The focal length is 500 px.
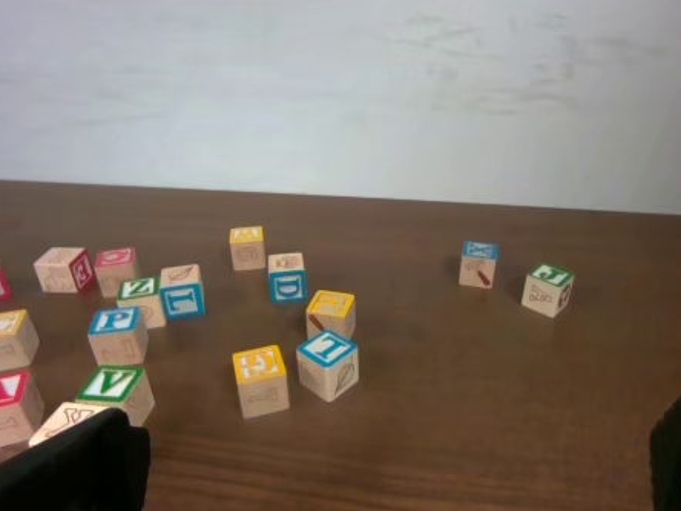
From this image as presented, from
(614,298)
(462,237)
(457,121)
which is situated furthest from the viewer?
(457,121)

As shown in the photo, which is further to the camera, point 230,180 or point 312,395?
point 230,180

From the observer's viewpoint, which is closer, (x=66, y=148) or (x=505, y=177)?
(x=505, y=177)

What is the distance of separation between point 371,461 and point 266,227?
331 millimetres

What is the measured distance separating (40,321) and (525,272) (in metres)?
0.428

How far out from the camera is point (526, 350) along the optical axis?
1.220ft

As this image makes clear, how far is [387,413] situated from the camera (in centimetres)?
32.4

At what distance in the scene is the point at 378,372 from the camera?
14.08 inches

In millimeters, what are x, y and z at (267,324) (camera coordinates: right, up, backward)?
(-59, -56, -412)

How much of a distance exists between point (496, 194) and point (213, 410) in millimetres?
434

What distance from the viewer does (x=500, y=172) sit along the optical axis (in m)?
0.598

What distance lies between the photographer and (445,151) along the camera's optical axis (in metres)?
0.597

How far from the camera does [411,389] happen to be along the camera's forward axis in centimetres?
34.2

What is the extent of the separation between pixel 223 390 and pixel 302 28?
0.406 metres

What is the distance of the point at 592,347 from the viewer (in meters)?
0.373

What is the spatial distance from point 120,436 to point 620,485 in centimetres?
28.5

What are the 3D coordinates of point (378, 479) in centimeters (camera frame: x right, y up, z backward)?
(2.2, -12.8, -28.2)

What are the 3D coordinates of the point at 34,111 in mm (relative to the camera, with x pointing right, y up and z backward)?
(-388, 184, -660)

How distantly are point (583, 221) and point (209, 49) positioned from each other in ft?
1.579

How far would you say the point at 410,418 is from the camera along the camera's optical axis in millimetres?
319

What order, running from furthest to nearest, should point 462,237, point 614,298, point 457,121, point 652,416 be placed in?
point 457,121 > point 462,237 > point 614,298 > point 652,416

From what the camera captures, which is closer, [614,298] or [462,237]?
[614,298]

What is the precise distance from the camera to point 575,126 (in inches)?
21.90
